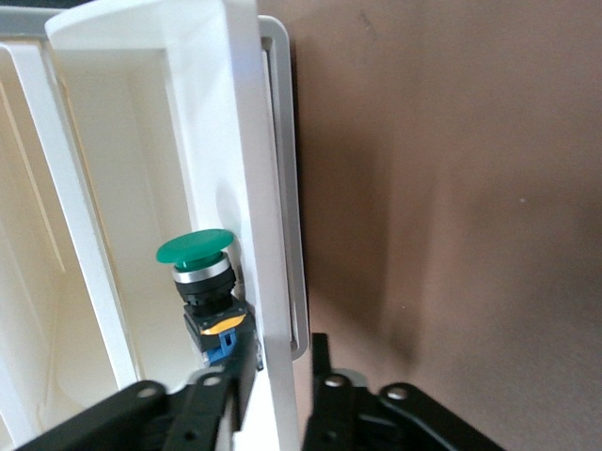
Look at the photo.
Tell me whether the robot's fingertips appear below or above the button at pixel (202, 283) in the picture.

below

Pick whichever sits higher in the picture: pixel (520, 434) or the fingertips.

the fingertips

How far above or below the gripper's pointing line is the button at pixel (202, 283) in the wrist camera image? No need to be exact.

up 3 cm

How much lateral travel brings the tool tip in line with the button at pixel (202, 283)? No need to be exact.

left 4 cm

